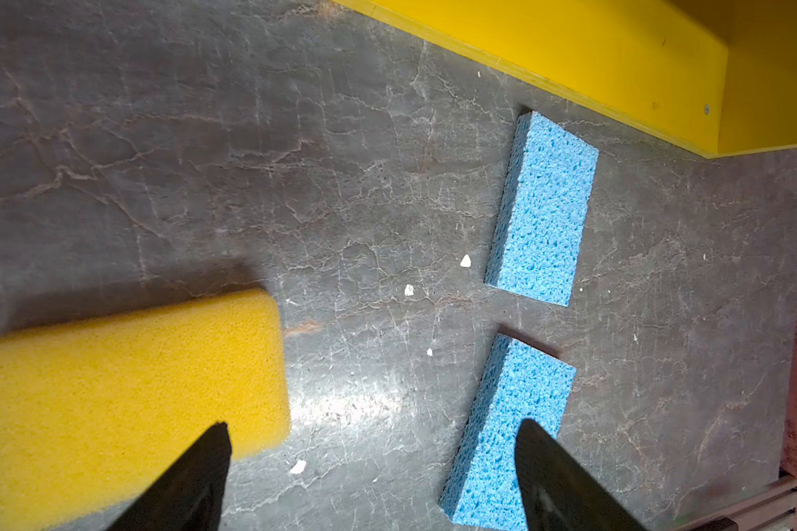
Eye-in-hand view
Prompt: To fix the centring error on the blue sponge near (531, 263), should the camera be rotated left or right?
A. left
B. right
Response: B.

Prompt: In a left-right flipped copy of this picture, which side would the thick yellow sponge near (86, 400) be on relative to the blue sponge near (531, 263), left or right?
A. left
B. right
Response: B.

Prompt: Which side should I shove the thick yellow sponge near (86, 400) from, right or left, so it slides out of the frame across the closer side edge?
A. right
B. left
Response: A.

